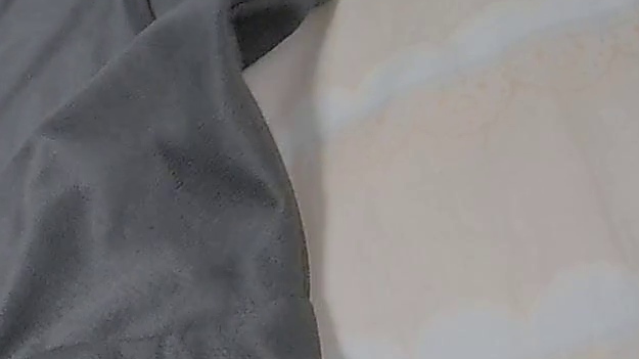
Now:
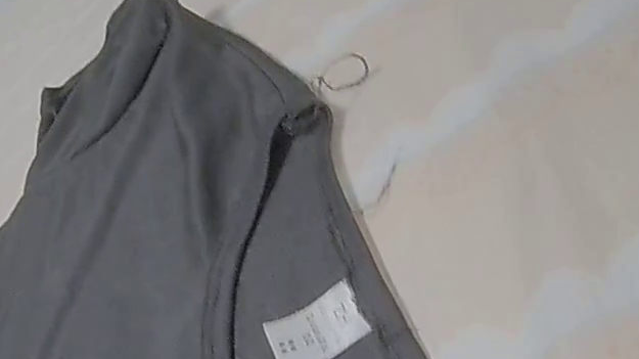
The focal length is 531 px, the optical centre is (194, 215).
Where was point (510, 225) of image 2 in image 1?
out of view
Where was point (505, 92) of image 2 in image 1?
out of view
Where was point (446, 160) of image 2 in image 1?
out of view
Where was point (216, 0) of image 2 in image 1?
out of view
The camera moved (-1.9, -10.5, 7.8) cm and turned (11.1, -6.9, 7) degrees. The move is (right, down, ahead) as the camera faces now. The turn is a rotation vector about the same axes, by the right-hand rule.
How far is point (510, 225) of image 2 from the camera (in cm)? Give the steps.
Match in image 1: out of view, so can't triangulate
Depth ≈ 13.6 cm
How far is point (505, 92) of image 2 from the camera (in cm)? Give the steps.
Match in image 1: out of view, so can't triangulate
Depth ≈ 15.4 cm
